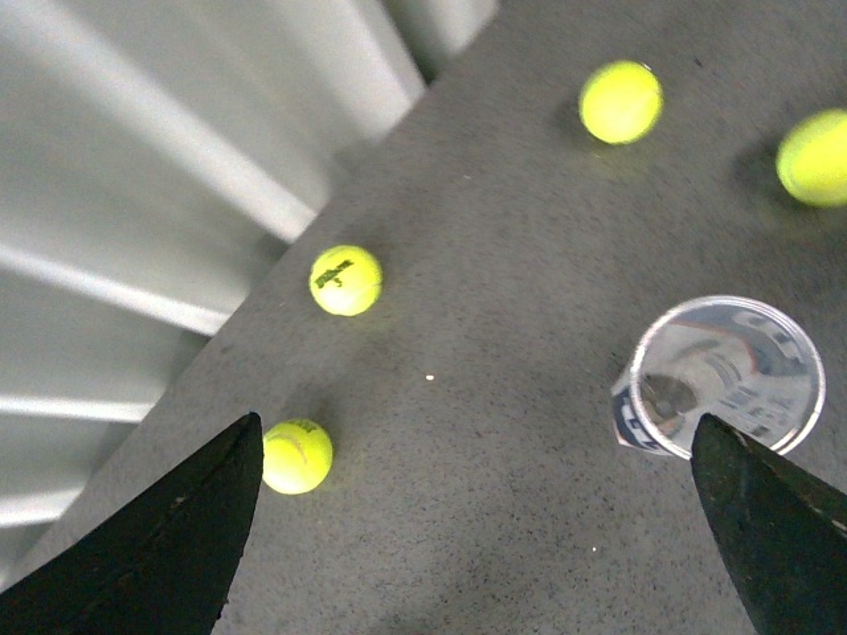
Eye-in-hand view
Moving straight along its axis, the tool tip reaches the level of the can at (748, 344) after 0.154 m.
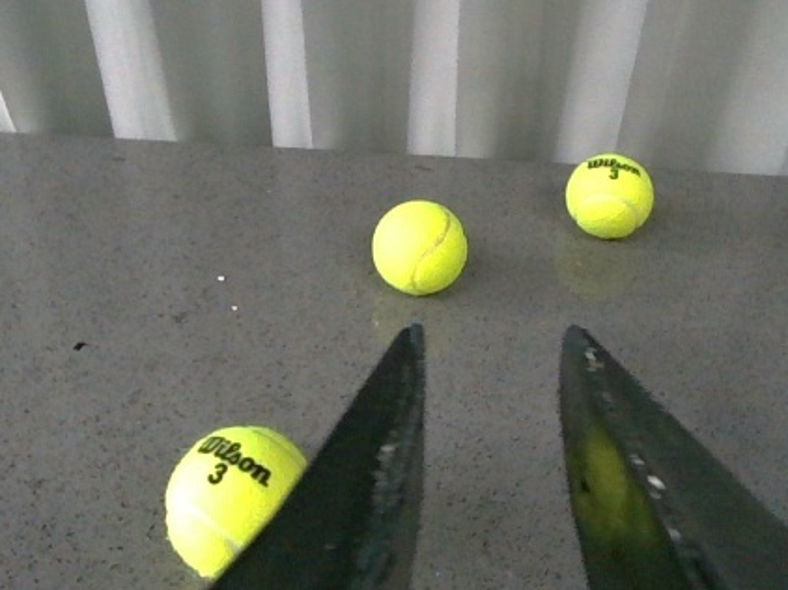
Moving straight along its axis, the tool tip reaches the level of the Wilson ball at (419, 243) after 0.346 m.
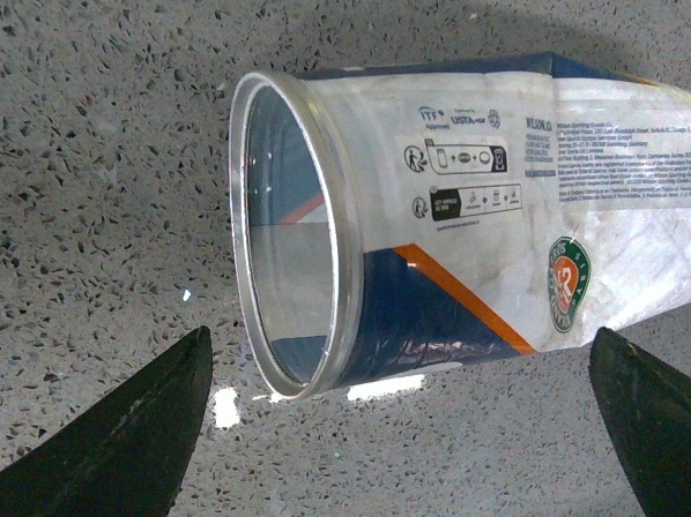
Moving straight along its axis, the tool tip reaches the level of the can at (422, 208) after 0.014 m.
